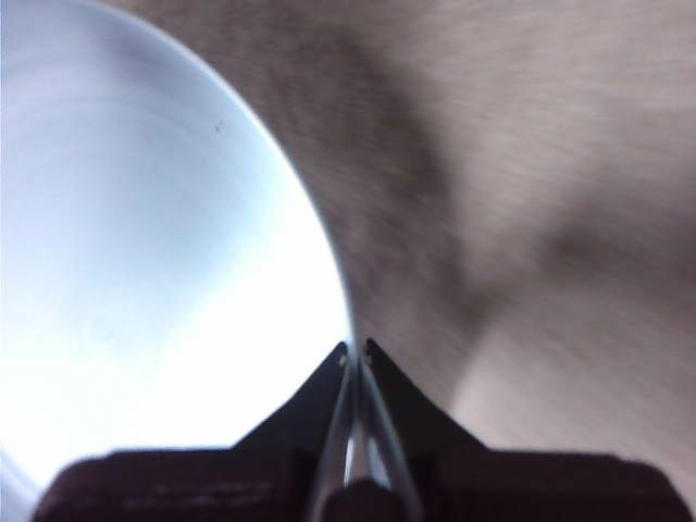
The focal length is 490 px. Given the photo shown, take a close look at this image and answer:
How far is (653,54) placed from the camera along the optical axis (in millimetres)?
115

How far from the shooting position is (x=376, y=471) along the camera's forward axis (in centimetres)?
9.8

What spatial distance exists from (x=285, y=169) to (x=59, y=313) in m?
0.10

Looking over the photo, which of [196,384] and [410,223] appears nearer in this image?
[410,223]

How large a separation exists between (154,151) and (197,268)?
0.04m

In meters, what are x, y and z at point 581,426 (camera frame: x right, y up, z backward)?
(0.061, -0.045, -0.134)

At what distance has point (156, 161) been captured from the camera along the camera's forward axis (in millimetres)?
167

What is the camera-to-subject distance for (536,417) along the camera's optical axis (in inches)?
5.47

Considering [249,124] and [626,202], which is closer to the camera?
[626,202]

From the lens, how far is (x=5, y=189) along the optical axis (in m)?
0.18

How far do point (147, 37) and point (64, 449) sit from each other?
6.05 inches

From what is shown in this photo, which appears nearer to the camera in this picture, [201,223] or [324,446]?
[324,446]

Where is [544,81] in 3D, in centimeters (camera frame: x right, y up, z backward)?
(4.8, 4.6, -12.7)

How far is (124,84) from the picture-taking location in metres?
0.16

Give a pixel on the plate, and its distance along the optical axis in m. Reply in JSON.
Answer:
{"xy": [140, 251], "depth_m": 0.173}

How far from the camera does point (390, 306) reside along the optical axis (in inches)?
6.18

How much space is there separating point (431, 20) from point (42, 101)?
5.22 inches

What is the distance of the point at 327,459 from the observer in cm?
8.4
